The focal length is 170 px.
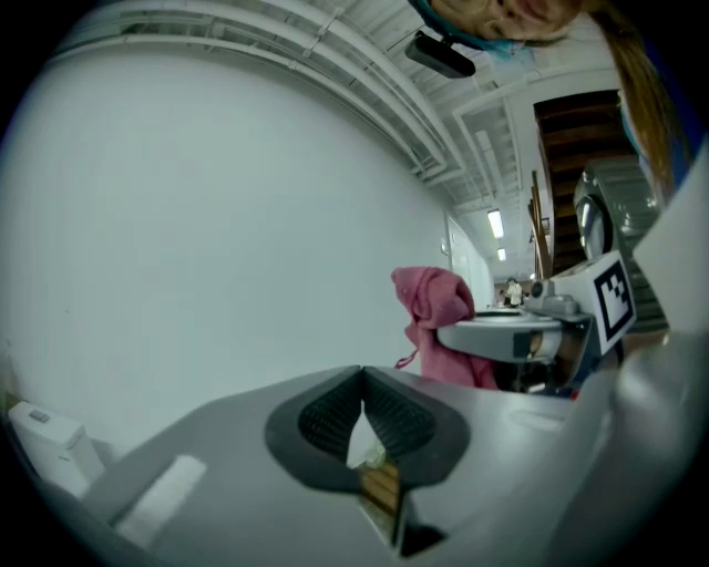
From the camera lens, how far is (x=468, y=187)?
1982 millimetres

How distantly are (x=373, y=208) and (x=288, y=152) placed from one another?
2.068 ft

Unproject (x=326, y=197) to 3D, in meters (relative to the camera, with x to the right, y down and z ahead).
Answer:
(-0.168, -0.458, 0.835)

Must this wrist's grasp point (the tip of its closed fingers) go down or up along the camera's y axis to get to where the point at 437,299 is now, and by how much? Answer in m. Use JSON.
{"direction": "up", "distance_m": 0.041}

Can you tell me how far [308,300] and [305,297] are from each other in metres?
0.02

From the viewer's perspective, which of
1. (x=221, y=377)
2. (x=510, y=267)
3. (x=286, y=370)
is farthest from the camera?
(x=510, y=267)

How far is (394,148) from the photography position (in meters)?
1.44

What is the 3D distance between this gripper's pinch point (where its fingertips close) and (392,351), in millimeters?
1057

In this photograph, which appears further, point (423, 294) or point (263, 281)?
point (263, 281)

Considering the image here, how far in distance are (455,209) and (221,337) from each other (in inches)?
126.38

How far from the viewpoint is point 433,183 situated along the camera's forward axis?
177.1cm

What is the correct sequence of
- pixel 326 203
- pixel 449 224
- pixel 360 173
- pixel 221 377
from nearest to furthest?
pixel 221 377, pixel 326 203, pixel 360 173, pixel 449 224

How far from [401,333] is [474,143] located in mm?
1920

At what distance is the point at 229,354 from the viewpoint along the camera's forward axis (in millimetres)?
476

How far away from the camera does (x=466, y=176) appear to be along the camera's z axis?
178.6 centimetres

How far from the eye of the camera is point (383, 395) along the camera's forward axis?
8.0 cm

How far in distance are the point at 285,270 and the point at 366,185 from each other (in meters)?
0.83

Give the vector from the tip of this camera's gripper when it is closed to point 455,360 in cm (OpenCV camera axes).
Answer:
(7.5, 1.3, 1.2)

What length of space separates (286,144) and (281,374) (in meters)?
1.11

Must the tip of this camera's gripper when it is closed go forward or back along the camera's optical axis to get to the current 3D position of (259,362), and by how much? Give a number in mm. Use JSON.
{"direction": "forward", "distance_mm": 431}

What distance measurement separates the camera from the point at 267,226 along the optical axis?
0.62 m

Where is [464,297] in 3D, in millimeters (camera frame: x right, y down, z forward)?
(87, 12, 122)

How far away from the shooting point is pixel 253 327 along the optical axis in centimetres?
54.7

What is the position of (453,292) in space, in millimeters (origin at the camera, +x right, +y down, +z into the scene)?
(72, 8, 115)

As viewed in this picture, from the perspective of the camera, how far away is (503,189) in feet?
5.75

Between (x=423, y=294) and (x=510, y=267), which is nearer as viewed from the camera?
(x=423, y=294)
